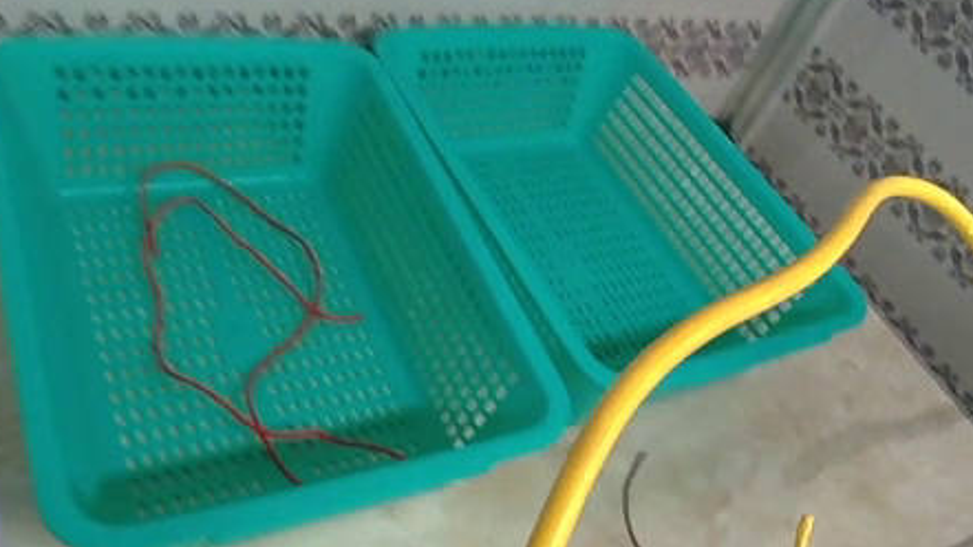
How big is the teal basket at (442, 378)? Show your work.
Real span: about 26.0 cm
Opposite edges: (7, 312), (479, 232)
Apparent span = sqrt((479 - 7)^2 + (312 - 232)^2) = 479 px
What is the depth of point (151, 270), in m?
0.567
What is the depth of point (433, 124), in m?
0.596
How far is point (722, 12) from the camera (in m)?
0.857
